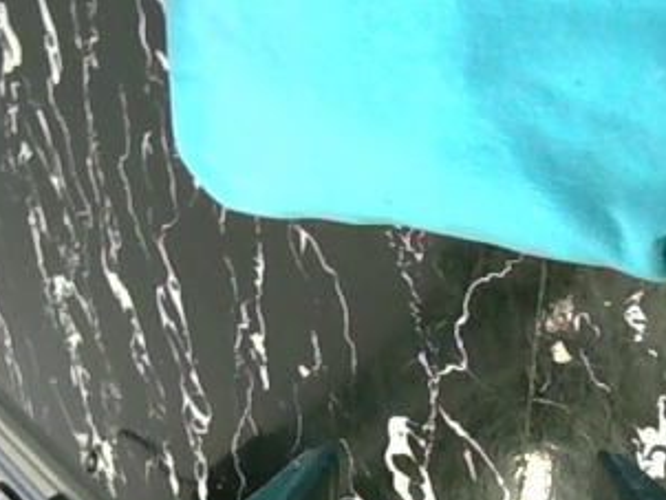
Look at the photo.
Input: Less than 100 millimeters from the camera: is that where the surface at (543, 219) is? Return a boolean.
Output: false
Input: Is the surface at (151, 459) less than 1000 millimeters away from where the picture was taken? Return a boolean.
Output: true
Input: What's the z-distance of the surface at (265, 234) from the camera?
Output: 343 millimeters
Input: Tell me the distance from the camera to the surface at (473, 232).
Output: 214 millimeters
Input: how far between the surface at (265, 234) and the surface at (528, 437)
Output: 136 millimeters
Input: Give me the range from the camera to the surface at (40, 225).
Output: 533 millimeters
